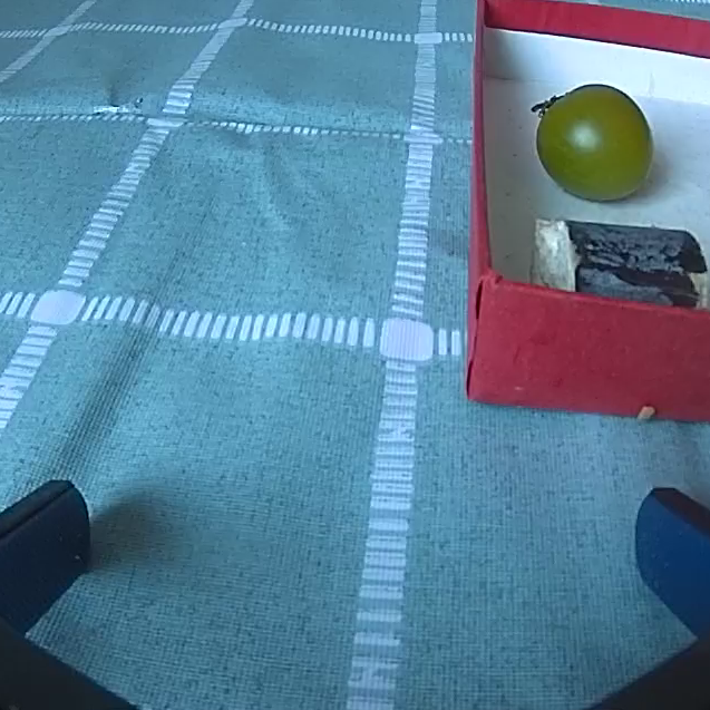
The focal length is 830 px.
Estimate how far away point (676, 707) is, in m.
0.06
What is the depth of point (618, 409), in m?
0.18
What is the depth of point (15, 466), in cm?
16.4
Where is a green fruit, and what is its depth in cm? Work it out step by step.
Location: (595, 143)
Edge pixels: (590, 85), (597, 199)
Apparent span = √((597 - 590)² + (199 - 85)²) = 114 px
Real span ≈ 3.4 cm
Distance from the camera = focal length · real span / apparent span = 830 · 3.4 / 114 = 24.8 cm
